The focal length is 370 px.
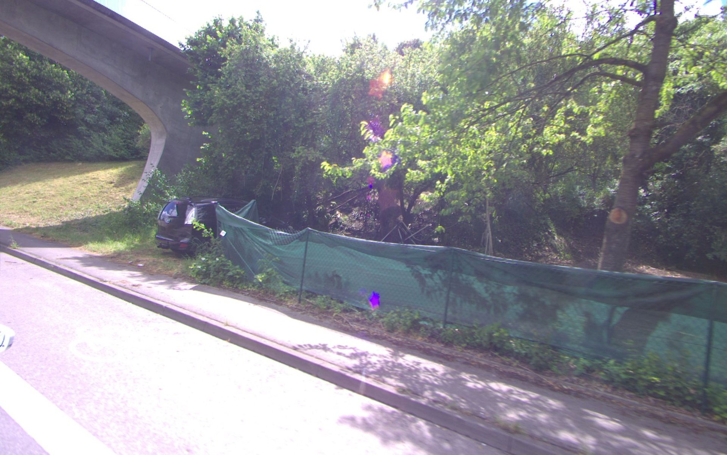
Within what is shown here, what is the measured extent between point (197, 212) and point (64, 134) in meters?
23.6

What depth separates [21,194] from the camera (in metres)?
19.7

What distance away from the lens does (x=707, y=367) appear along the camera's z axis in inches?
161

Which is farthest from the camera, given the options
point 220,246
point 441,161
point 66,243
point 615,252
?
point 66,243

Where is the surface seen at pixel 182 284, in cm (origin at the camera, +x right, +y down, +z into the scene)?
(-369, 91, 755)

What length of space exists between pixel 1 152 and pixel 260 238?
27.1 meters

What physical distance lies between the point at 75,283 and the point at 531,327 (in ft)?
25.9

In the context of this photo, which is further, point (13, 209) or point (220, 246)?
point (13, 209)

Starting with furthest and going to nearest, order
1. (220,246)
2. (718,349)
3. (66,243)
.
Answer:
1. (66,243)
2. (220,246)
3. (718,349)

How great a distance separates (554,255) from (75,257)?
53.8 feet

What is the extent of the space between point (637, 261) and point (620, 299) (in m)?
13.5

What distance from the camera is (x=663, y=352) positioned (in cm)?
425

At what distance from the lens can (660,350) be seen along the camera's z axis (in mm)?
4378

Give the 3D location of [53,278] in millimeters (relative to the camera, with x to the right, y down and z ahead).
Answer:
(-6023, 749, 7227)

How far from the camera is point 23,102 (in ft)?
78.1

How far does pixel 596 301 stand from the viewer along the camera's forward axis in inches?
177

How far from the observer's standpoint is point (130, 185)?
21.8 m

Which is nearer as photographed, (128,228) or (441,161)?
(441,161)

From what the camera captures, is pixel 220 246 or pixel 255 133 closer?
pixel 220 246

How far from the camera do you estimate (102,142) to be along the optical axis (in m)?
26.3

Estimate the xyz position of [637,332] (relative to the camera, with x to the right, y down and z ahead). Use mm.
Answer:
(3236, 1086, 4446)

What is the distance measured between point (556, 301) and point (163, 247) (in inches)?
377

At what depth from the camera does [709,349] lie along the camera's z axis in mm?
3852
